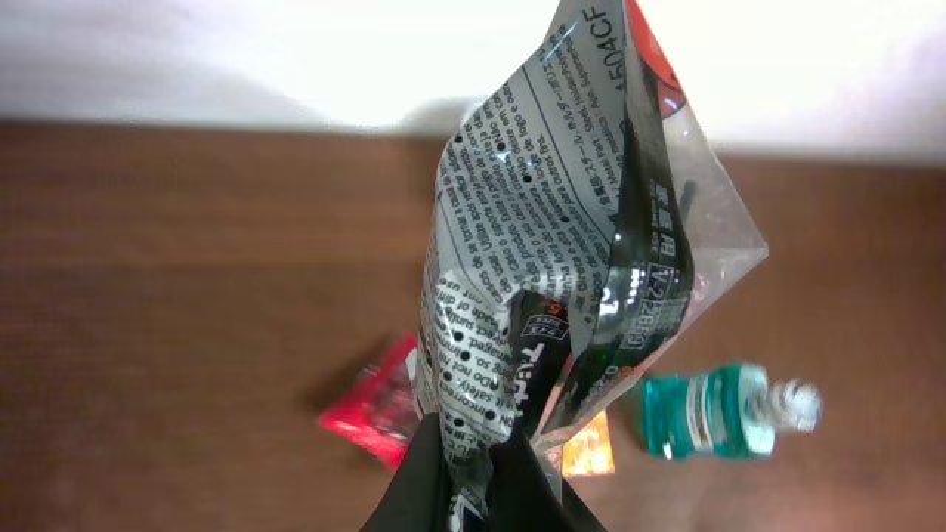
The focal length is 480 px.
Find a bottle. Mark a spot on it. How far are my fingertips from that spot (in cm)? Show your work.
Where the fingertips would meet: at (469, 437), depth ≈ 9.5 cm
Bottle: at (714, 413), depth ≈ 39.1 cm
Ahead = object depth - fingertip depth = 39.1 - 9.5 = 29.6 cm
Right of the fingertips ≈ 19.8 cm
Down from the fingertips ≈ 8.6 cm
Straight-line distance = √(ahead² + right² + down²) = √(29.6² + 19.8² + 8.6²) = 36.6 cm
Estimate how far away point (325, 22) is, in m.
0.399
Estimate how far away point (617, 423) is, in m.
0.481
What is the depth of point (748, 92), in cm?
53.5
